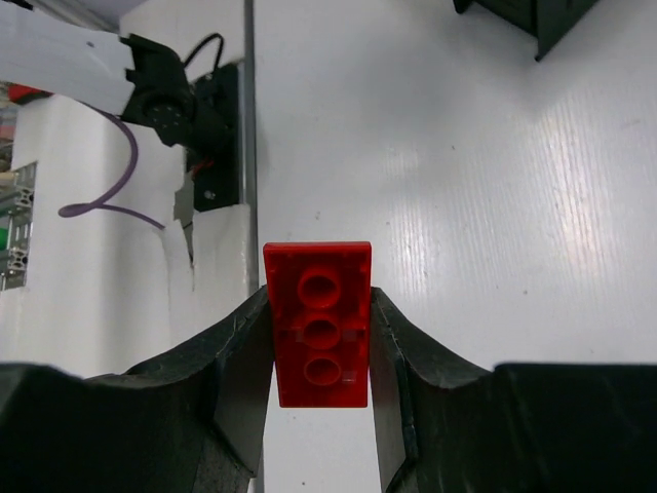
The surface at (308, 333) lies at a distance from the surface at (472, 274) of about 26.9 cm.
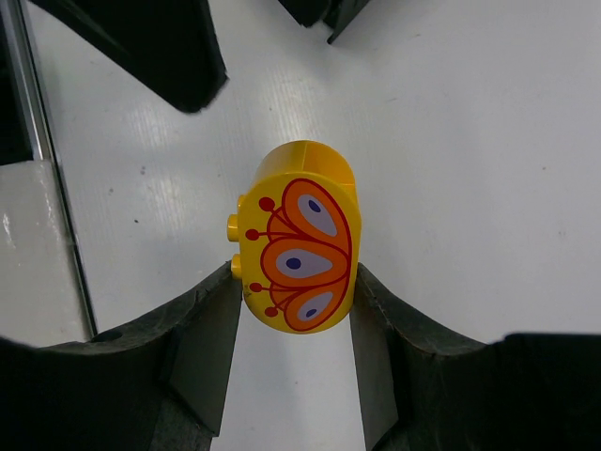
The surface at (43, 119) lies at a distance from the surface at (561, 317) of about 64.2 cm.
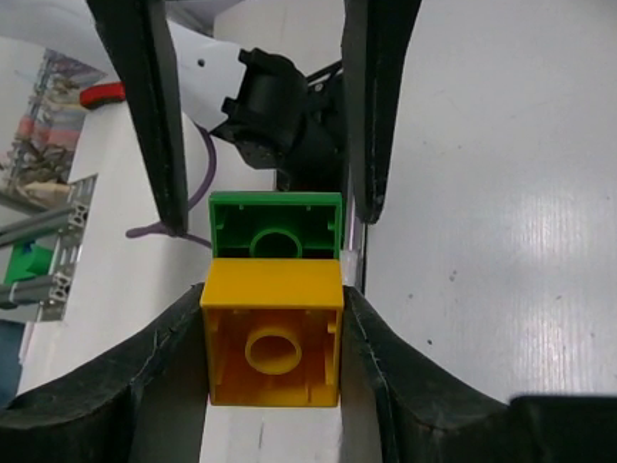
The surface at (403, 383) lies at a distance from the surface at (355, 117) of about 8.4 cm.
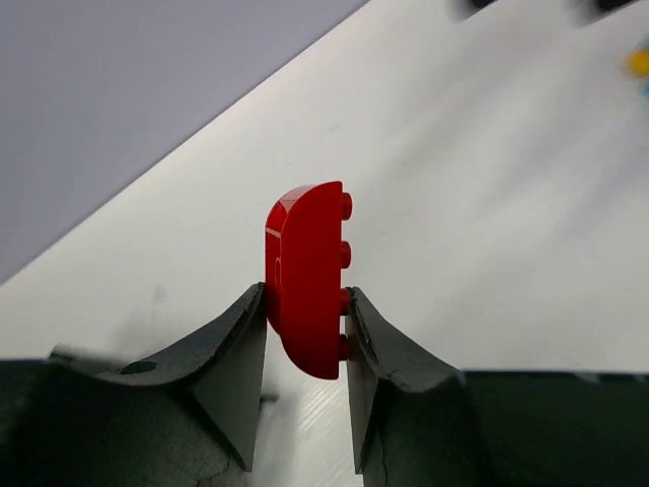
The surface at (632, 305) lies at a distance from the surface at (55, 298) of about 69.8 cm.
